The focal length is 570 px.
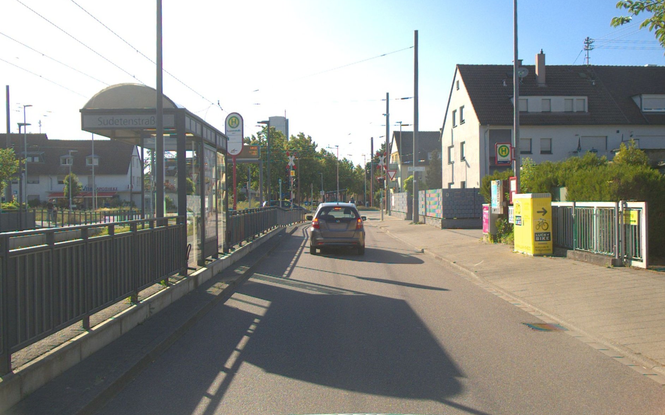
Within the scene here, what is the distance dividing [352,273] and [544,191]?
21.4 ft

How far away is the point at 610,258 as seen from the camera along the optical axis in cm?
1160

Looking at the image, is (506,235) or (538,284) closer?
(538,284)

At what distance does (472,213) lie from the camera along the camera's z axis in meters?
28.5

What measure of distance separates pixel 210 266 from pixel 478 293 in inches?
193

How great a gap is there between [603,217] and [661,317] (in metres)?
5.52

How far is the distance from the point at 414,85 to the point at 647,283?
25.4m

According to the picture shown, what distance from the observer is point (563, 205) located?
14.8 m

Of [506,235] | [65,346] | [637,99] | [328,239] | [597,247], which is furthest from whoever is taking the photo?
[637,99]

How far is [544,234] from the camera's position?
46.6 feet

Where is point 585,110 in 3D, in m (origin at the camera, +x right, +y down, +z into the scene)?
(18.69, -6.85, 41.79)

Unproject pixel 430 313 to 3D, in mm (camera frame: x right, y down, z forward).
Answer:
(1390, 1430, 8089)

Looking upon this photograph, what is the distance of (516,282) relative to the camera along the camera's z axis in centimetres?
1095

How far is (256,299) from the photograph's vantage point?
8.97 m

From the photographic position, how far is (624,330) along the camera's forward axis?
6746 mm

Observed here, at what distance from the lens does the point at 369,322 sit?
7337 mm

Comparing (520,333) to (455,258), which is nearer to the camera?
(520,333)

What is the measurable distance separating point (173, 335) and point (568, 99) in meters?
41.4

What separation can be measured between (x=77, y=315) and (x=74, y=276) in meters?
0.35

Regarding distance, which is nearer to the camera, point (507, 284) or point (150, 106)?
point (150, 106)

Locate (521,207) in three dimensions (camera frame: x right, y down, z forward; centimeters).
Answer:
(504, 0, 1512)

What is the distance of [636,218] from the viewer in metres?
11.1

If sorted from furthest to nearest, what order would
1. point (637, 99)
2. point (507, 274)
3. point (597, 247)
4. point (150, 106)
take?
point (637, 99) → point (597, 247) → point (507, 274) → point (150, 106)
